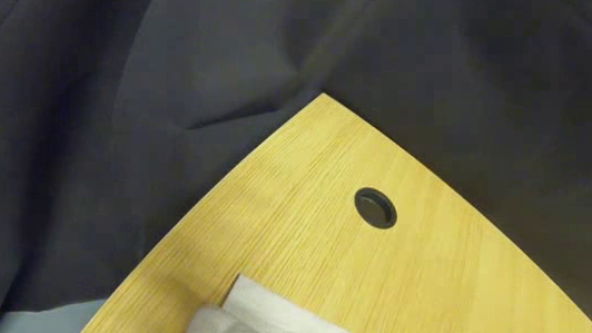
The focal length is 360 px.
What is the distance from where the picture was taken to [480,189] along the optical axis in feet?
1.533

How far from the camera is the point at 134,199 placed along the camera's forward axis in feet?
1.553

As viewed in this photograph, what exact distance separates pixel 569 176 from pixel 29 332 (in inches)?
45.67

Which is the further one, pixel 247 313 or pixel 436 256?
pixel 436 256

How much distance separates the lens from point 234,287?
0.243m

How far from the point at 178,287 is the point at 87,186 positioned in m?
0.325

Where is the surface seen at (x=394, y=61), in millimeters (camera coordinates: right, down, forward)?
(115, -152, 413)

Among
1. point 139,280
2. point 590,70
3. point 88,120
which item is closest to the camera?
point 139,280

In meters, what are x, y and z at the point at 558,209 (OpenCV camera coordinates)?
(0.375, 0.048, 0.410)

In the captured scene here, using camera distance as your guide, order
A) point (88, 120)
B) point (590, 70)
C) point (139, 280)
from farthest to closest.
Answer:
point (88, 120) → point (590, 70) → point (139, 280)

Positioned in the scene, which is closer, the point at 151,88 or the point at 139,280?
the point at 139,280

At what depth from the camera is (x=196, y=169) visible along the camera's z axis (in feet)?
1.441

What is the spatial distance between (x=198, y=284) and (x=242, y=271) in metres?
0.038

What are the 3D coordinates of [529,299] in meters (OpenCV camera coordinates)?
(0.350, 0.206, 0.412)

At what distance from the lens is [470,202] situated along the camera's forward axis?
489 mm

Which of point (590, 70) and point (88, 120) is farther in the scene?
point (88, 120)

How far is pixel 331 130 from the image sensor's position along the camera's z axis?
1.444 feet

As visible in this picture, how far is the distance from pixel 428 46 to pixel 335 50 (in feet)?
0.365

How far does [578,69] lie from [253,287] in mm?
415

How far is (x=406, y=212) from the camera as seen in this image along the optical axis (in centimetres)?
40.6

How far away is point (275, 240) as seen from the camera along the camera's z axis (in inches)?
11.66

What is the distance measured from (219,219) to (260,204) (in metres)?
0.046

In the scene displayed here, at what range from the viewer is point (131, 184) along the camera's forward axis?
45.6cm
